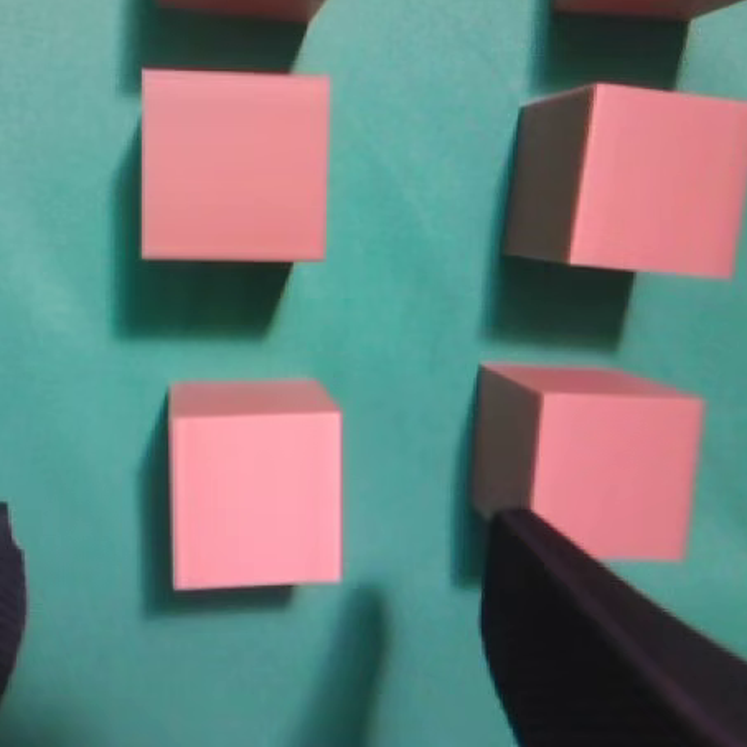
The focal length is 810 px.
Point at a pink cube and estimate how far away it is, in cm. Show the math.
Position in the image: (256, 446)
Endpoints: (254, 383), (258, 584)
Apparent size = sqrt((258 - 254)^2 + (584 - 383)^2) = 201 px
Physical size ≈ 3.8 cm
Depth = focal length * physical size / apparent size = 810 * 3.8 / 201 = 15.3 cm
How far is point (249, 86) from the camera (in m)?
0.134
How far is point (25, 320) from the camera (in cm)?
16.1
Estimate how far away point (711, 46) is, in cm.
16.7
